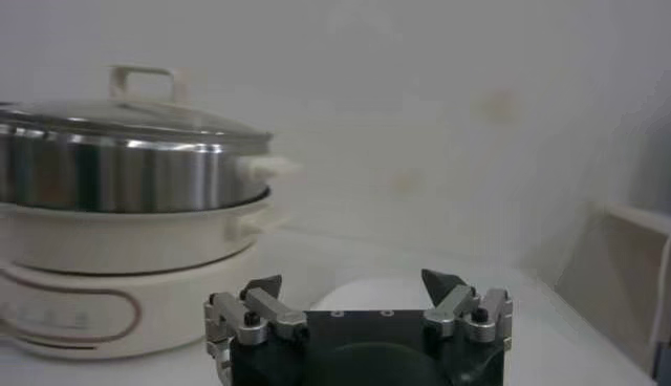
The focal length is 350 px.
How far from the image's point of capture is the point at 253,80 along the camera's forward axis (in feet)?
2.338

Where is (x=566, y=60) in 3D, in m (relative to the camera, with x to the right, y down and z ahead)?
(0.439, -0.263, 0.665)

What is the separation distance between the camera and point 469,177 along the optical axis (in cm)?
72.8

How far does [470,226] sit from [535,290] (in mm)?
178

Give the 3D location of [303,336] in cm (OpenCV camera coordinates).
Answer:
(-1.5, 5.9, 14.8)

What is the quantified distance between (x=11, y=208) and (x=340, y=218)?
564mm

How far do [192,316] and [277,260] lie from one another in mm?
258

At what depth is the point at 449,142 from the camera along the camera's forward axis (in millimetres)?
720

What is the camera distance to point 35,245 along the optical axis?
0.283m

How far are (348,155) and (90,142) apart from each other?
526 millimetres

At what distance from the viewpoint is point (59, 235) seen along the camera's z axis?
0.279 meters

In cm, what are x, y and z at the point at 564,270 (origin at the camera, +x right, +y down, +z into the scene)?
(48.4, 15.7, 74.1)

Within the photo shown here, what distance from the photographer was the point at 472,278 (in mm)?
637

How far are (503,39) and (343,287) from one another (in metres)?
0.569

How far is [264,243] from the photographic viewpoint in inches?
26.30

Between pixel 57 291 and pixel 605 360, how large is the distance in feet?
1.974

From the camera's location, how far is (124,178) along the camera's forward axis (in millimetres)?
281

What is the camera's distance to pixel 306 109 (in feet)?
2.371

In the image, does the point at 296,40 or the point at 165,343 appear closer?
the point at 165,343

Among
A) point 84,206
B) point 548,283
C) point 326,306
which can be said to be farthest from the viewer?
point 548,283

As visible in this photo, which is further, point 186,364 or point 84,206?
point 186,364

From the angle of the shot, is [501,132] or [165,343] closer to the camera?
[165,343]

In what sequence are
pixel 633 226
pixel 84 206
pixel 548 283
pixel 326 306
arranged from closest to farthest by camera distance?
1. pixel 84 206
2. pixel 326 306
3. pixel 633 226
4. pixel 548 283
